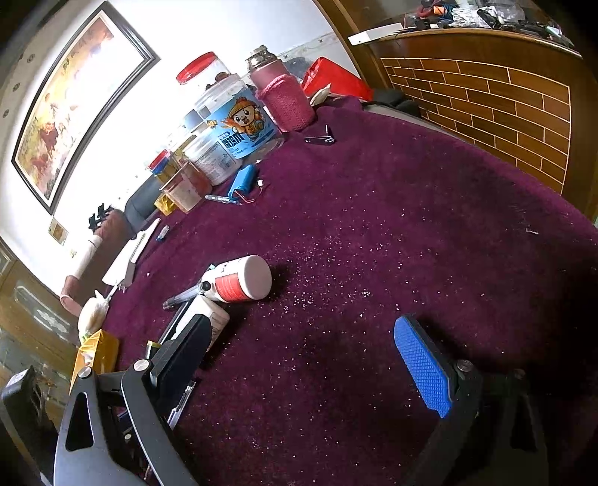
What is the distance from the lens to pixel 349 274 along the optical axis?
0.497 feet

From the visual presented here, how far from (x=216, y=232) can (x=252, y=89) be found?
265 millimetres

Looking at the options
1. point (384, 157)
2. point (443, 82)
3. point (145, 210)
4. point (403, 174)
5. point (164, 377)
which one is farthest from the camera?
point (145, 210)

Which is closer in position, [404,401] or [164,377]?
[164,377]

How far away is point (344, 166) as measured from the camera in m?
0.23

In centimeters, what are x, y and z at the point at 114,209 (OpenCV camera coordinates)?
(-164.9, -39.1, 152.6)

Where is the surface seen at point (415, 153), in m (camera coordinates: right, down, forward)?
(0.085, -0.074, 0.143)

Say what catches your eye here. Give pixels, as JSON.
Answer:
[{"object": "wooden brick-pattern wall", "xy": [486, 97]}]

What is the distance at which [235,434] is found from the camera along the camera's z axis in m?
0.11

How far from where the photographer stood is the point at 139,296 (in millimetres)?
338

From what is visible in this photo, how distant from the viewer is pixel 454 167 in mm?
113

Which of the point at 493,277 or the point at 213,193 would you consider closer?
the point at 493,277

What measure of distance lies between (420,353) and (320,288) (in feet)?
0.29

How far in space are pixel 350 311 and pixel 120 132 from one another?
202.0 cm

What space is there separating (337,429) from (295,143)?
367 millimetres

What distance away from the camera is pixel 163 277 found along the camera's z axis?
31.6 centimetres

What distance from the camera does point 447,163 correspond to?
0.12 metres

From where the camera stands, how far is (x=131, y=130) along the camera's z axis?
1.21 metres
